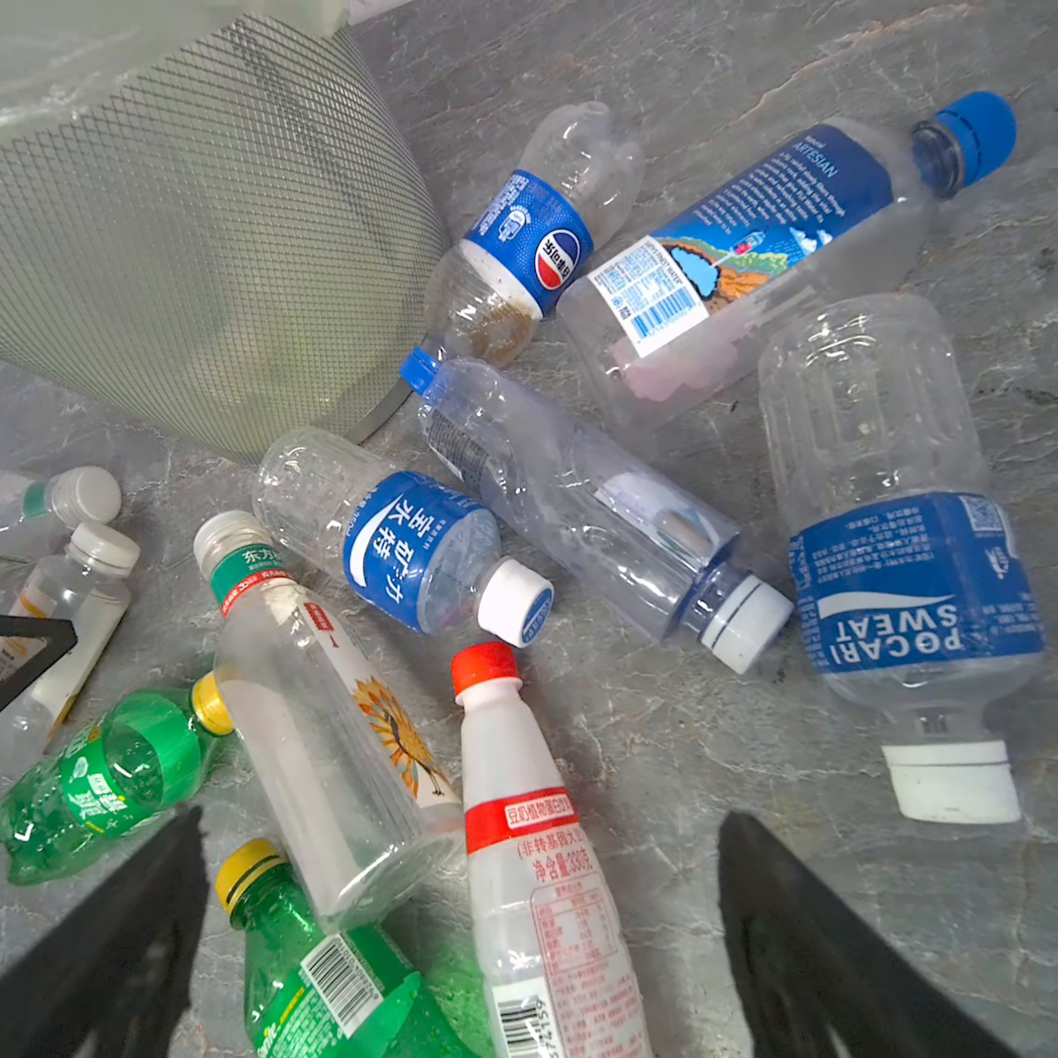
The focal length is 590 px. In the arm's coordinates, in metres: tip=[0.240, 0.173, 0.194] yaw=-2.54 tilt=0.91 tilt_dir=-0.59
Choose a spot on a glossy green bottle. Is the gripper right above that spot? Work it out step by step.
Glossy green bottle: pixel (136, 762)
Going straight down, the gripper lands at: (639, 785)
Error right in the picture ≈ -0.240 m
Error up in the picture ≈ 0.009 m
Picture right, in the arm's axes = (cos(yaw), sin(yaw)) = (cos(-2.54), sin(-2.54)) = (-0.824, -0.566)
Picture up, in the arm's axes = (-sin(yaw), cos(yaw)) = (0.566, -0.824)
Move = error right · picture right + error up · picture up = -0.240 · (-0.824, -0.566) + 0.009 · (0.566, -0.824) = (0.203, 0.128) m
Target = tip + move = (0.240, 0.173) + (0.203, 0.128) = (0.443, 0.301) m
Length of the move = √(0.203² + 0.128²) = 0.240 m
Lined up (within 0.02 m)? 0.240 ≥ 0.02, so no
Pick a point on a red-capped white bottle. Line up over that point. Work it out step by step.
Red-capped white bottle: pixel (565, 1004)
Going straight down, the gripper lands at: (639, 785)
Error right in the picture ≈ -0.022 m
Error up in the picture ≈ -0.059 m
Picture right, in the arm's axes = (cos(yaw), sin(yaw)) = (cos(-2.54), sin(-2.54)) = (-0.824, -0.566)
Picture up, in the arm's axes = (-sin(yaw), cos(yaw)) = (0.566, -0.824)
Move = error right · picture right + error up · picture up = -0.022 · (-0.824, -0.566) + (-0.059) · (0.566, -0.824) = (-0.015, 0.061) m
Target = tip + move = (0.240, 0.173) + (-0.015, 0.061) = (0.225, 0.234) m
Length of the move = √((-0.015)² + 0.061²) = 0.063 m
Lined up before moving (within 0.02 m)? 0.063 ≥ 0.02, so no
